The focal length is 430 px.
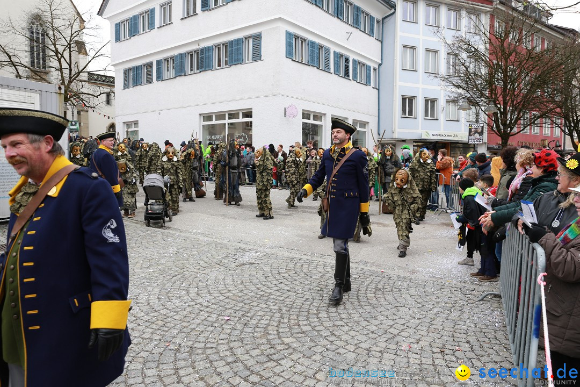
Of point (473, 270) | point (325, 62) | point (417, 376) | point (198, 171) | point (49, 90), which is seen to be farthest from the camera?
point (325, 62)

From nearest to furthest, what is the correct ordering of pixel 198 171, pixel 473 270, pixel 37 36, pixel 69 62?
pixel 473 270
pixel 198 171
pixel 69 62
pixel 37 36

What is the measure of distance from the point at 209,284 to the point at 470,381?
3.49m

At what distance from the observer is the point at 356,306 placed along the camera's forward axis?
4.96 m

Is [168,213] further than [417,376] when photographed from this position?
Yes

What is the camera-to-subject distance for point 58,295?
205 cm

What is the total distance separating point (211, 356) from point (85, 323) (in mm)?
1855

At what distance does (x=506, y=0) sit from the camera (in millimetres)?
18406

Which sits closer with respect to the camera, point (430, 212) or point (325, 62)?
point (430, 212)

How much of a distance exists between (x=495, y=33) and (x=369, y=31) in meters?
11.1

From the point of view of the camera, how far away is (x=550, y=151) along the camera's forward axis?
437 centimetres

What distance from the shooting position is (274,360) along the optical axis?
3670 mm

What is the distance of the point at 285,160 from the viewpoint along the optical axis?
1588 cm

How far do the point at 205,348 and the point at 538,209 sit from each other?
320 cm

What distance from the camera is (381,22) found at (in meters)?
28.8

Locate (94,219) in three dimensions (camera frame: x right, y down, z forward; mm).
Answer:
(-950, 127, 2080)

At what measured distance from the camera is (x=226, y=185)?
13.2 meters

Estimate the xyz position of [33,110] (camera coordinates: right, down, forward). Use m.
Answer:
(-1.27, -0.41, 2.12)

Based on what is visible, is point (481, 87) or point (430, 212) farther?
point (481, 87)

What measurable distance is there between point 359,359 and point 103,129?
4472cm

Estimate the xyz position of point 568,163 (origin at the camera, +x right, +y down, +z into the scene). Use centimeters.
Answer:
(215, -23, 330)

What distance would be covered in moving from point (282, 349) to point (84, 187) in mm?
2460

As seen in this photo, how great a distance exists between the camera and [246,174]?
1980 cm
